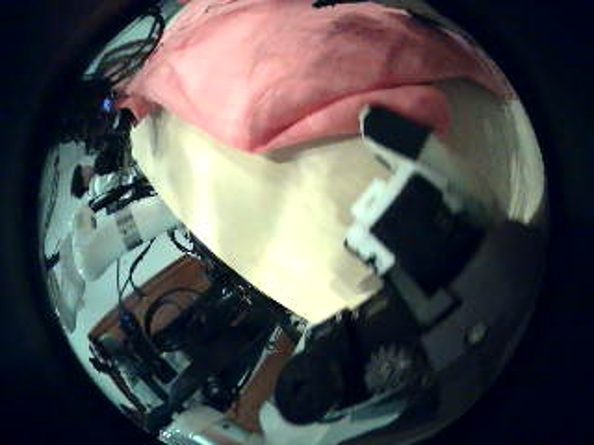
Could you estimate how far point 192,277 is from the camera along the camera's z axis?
118.9 cm

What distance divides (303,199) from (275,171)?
0.028 m

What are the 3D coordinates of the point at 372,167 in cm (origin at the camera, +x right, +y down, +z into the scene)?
(4.4, -2.8, 6.8)

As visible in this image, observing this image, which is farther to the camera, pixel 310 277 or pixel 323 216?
pixel 310 277

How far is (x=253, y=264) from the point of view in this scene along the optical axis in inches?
6.16

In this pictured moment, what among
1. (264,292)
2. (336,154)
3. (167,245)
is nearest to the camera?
(336,154)

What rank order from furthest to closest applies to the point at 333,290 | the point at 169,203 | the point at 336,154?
the point at 169,203, the point at 333,290, the point at 336,154

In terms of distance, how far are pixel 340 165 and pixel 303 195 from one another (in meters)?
0.031

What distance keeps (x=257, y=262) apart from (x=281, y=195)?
0.290 feet

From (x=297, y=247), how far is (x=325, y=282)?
43mm

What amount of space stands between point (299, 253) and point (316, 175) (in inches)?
2.59

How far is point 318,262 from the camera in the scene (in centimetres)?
11.2

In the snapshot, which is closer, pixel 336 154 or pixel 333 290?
pixel 336 154

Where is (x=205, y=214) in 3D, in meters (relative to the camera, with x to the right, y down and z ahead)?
(-0.112, -0.006, 0.162)

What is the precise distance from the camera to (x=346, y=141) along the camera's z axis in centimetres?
6.9

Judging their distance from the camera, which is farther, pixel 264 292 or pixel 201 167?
pixel 264 292

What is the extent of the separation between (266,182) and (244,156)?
0.029 meters

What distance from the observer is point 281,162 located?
0.091 meters

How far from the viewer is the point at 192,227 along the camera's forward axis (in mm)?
199

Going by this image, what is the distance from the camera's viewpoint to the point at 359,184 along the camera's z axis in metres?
0.075

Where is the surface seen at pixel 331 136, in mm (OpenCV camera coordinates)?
(22, -47, 70)

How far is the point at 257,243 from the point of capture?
0.450 ft

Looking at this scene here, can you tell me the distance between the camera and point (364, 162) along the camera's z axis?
0.069m
